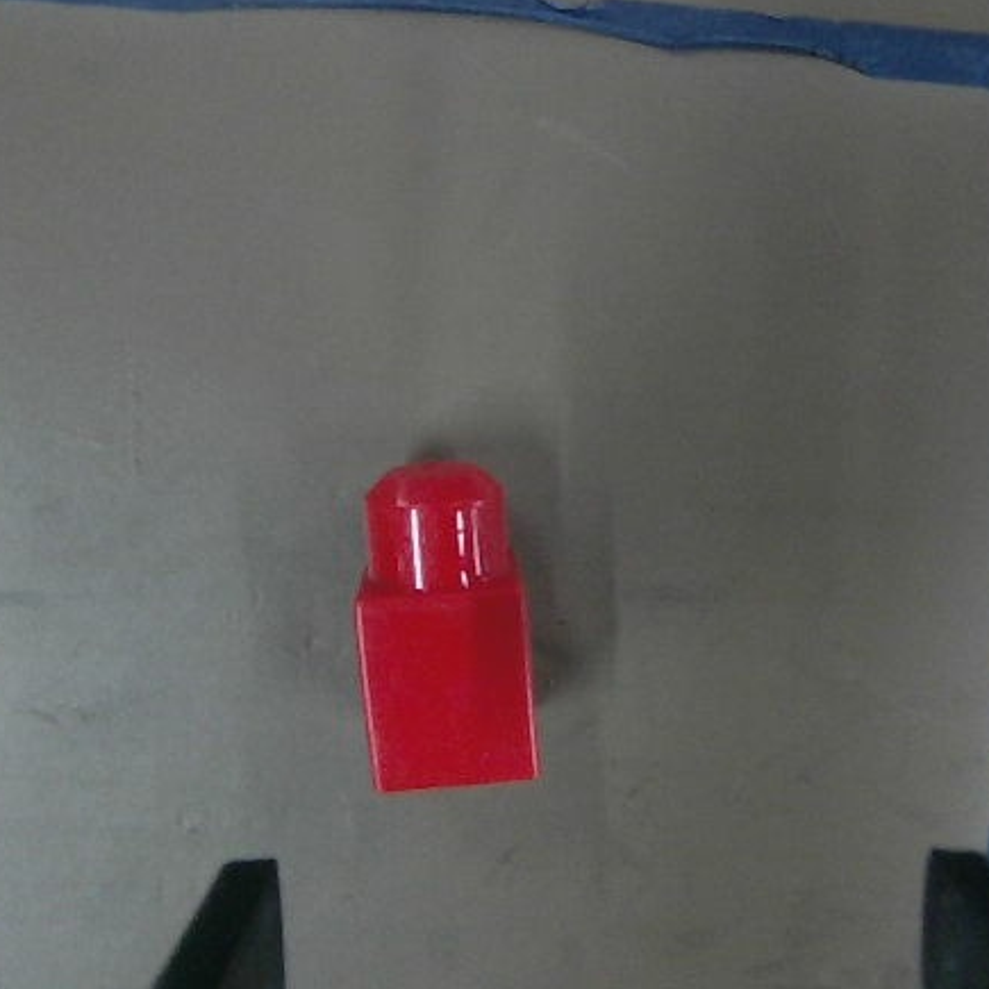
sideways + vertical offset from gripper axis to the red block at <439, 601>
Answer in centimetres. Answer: The in-plane displacement from the gripper axis to the red block at <439, 601> amounts to 2.6 centimetres left and 3.6 centimetres up.
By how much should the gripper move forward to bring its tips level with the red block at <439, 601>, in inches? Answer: The red block at <439, 601>: 1.3 inches.
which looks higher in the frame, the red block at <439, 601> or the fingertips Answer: The red block at <439, 601> is higher in the frame.
